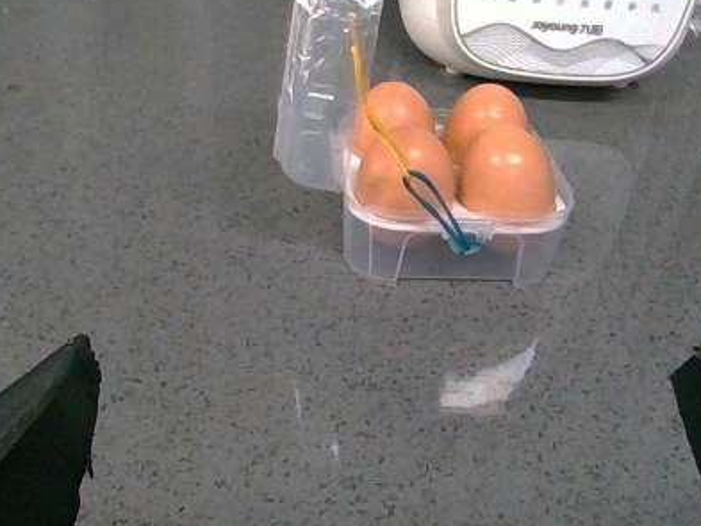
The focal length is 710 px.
Operator: How far do you reckon the point at x=571, y=4 is from the point at x=416, y=279, in inches? A rough figure will do. Tell me briefly.
Robot: Roughly 10in.
Operator: How far do you reckon the point at x=345, y=302 is from the point at x=88, y=113, in inches? A rough figure will do. Tell me briefly.
Robot: Roughly 9in.
Operator: How far do you reckon the point at x=270, y=8 is from the point at x=639, y=93, in inches? A rough figure will do. Tell me briefly.
Robot: Roughly 13in.
Operator: what depth is the point at x=366, y=188 at
(Unit: inches) A rough figure will do. Tell me briefly.
Robot: Close to 12in.
